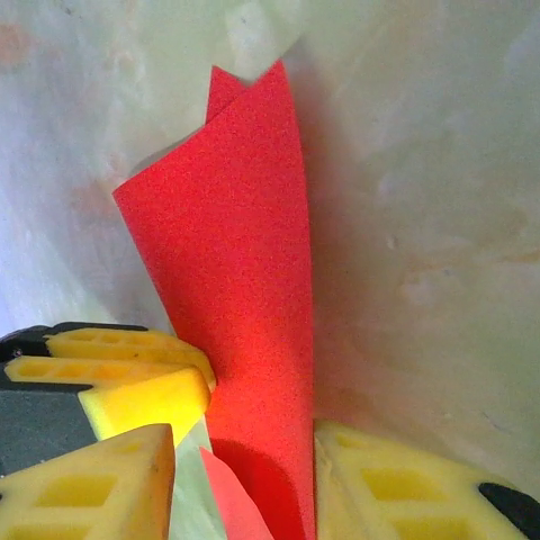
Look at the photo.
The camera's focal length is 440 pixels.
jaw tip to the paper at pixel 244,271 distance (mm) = 45
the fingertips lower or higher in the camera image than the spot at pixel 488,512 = higher
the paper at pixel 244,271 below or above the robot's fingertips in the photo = above
